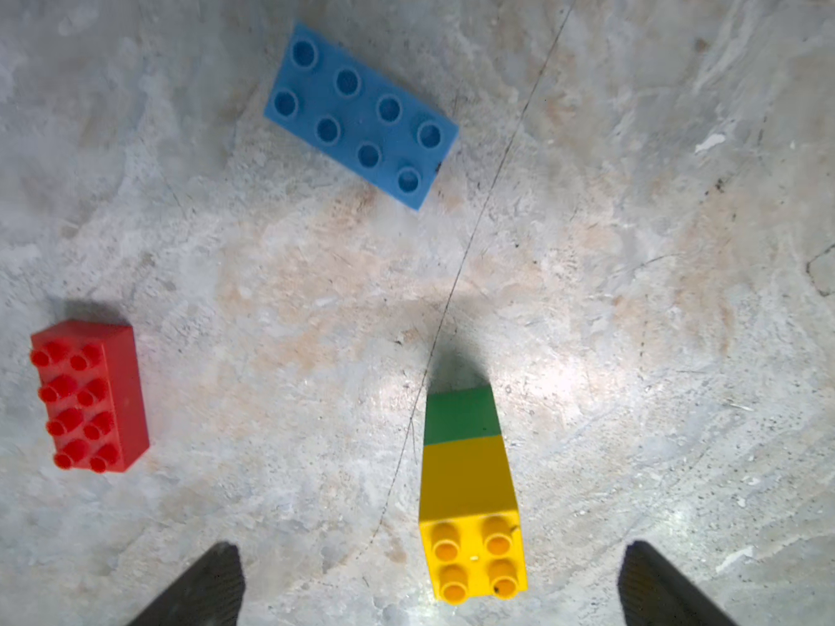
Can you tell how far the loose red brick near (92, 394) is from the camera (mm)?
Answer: 183 mm.
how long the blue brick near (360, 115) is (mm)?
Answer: 63 mm.
